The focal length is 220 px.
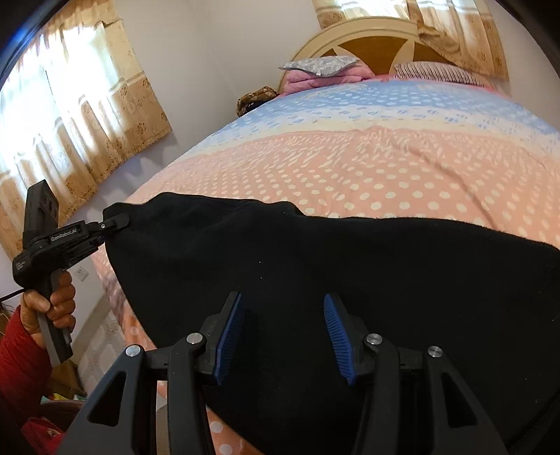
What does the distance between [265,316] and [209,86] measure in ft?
7.232

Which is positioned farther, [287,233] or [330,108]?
[330,108]

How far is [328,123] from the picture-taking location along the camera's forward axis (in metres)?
0.407

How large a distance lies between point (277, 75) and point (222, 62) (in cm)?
65.8

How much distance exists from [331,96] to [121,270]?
882 mm

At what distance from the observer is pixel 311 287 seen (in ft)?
0.404

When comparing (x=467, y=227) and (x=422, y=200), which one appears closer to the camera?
(x=467, y=227)

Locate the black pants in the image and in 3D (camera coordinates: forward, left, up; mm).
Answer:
[350, 273], at (118, -39, -19)

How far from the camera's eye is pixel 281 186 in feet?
0.865

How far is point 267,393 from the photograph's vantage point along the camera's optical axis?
0.088 m

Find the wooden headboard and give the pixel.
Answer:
(378, 42)

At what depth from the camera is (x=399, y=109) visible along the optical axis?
0.388 meters

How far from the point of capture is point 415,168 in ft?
0.599

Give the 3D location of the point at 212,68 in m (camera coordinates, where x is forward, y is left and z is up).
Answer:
(1.527, 0.693, 1.707)

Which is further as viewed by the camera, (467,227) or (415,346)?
(467,227)

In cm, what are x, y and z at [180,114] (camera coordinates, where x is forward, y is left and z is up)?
(142.2, 84.8, 105.4)

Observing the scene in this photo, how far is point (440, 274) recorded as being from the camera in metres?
0.093

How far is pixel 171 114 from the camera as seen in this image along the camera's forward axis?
1.352m

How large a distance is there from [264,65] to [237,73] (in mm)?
336
